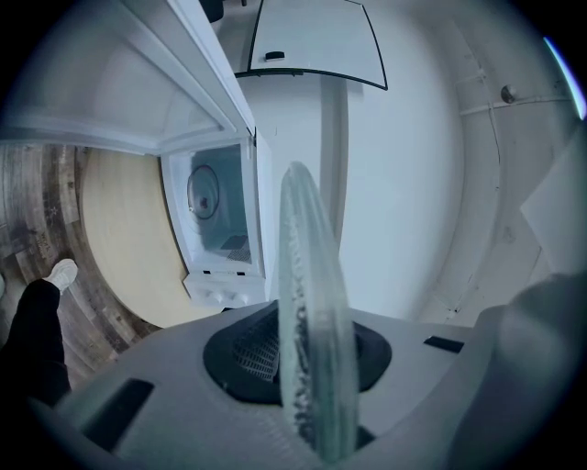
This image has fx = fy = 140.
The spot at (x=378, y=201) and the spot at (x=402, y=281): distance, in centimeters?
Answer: 96.2 centimeters
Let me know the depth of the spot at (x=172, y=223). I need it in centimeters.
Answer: 28.7 centimeters
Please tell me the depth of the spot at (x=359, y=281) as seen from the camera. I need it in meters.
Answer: 1.160 meters
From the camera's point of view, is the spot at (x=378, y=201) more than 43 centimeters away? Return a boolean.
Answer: true
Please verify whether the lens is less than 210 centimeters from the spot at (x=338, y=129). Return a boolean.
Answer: true
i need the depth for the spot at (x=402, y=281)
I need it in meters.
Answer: 1.216 meters
